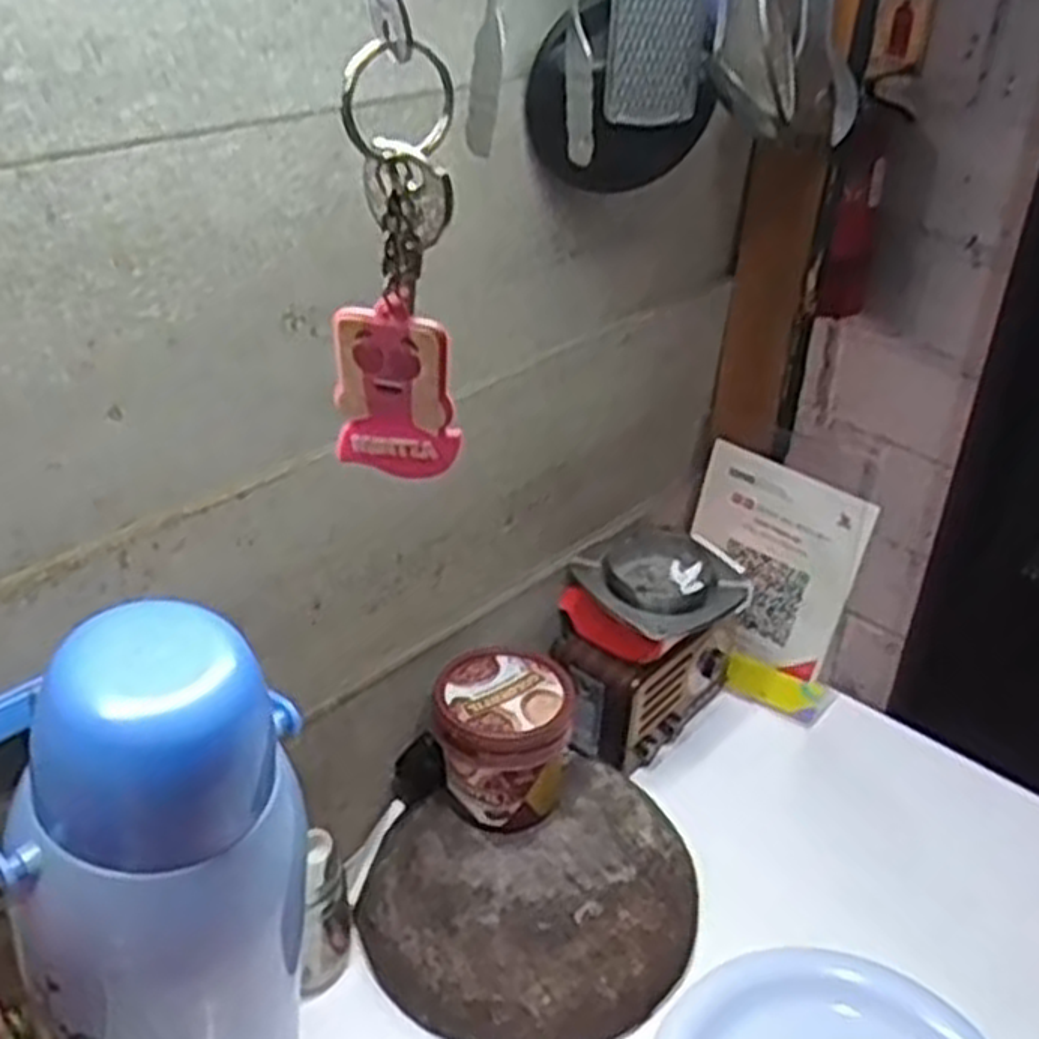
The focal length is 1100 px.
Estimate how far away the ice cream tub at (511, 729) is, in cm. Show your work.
Opposite edges: (502, 651), (503, 831)
Physical size ≈ 12.4 cm
Size in the image = √((503 − 502)² + (831 − 651)²) = 180 px
Distance from the camera = focal length × physical size ÷ size in the image = 1100 × 12.4 ÷ 180 = 75.8 cm
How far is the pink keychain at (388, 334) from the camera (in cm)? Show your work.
Opposite edges: (382, 39), (393, 476)
Physical size ≈ 9.7 cm
Size in the image = √((393 − 382)² + (476 − 39)²) = 437 px
Distance from the camera = focal length × physical size ÷ size in the image = 1100 × 9.7 ÷ 437 = 24.4 cm
